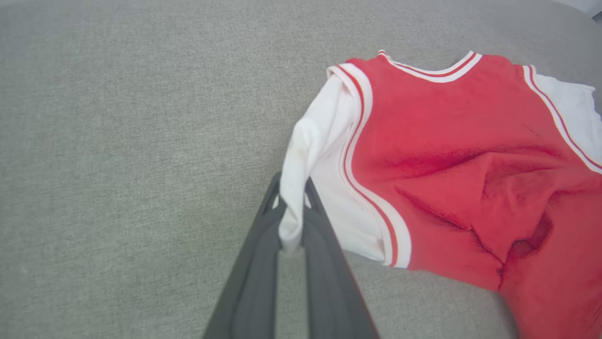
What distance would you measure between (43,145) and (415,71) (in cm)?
34.3

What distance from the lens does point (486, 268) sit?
0.18m

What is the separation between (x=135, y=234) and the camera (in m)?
0.16

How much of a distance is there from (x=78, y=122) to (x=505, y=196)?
35.0 centimetres

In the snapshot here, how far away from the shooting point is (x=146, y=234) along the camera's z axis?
0.522 ft

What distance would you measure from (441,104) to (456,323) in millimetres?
197

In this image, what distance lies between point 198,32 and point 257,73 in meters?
0.08

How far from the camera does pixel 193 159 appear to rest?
0.590 ft

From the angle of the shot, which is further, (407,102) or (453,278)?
(407,102)

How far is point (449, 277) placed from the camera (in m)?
0.18

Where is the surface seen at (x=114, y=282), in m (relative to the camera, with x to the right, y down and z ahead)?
(-0.124, 0.080, 0.148)

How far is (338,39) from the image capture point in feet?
0.81

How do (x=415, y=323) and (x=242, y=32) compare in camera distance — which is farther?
(x=242, y=32)

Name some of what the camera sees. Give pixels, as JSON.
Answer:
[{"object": "sleeve", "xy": [301, 160]}]

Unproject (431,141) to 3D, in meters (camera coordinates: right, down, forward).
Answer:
(0.118, -0.019, 0.204)

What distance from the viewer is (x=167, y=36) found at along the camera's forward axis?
0.725ft

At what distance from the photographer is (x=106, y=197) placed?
0.16 meters
